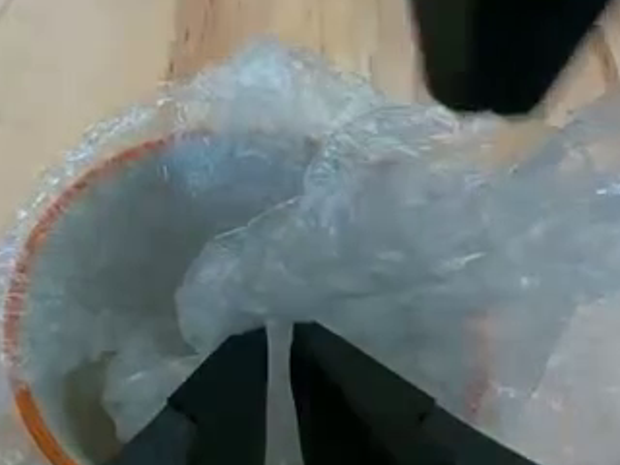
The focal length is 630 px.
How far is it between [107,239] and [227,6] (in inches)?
9.25

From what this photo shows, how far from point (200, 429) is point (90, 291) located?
0.200 ft

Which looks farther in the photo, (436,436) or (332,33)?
(332,33)

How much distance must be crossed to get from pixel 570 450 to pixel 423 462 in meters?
0.173

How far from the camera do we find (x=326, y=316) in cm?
11.3

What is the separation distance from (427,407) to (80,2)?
0.973 feet

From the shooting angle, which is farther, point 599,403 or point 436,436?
point 599,403

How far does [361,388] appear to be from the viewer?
8.0 centimetres

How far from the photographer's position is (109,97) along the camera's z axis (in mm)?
272

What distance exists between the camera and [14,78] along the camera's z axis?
10.55 inches

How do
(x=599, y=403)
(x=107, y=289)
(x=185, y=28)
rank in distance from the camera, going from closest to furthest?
(x=107, y=289), (x=599, y=403), (x=185, y=28)

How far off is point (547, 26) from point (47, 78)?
0.248 meters

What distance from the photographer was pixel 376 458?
0.219 feet

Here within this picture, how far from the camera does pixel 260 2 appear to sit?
33.0 centimetres

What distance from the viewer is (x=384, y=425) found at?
0.070m

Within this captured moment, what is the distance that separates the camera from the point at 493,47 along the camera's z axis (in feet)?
0.269

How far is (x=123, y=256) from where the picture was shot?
0.121 meters

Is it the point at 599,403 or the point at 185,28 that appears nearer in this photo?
the point at 599,403

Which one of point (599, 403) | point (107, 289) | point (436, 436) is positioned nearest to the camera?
point (436, 436)

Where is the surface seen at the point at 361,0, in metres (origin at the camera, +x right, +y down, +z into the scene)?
(0.026, -0.125, 0.346)

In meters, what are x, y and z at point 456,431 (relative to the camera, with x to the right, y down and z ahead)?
(0.016, 0.022, 0.070)

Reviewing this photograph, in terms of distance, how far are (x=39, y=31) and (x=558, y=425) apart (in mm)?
273

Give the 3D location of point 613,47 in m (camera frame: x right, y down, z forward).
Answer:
(0.160, -0.099, 0.361)
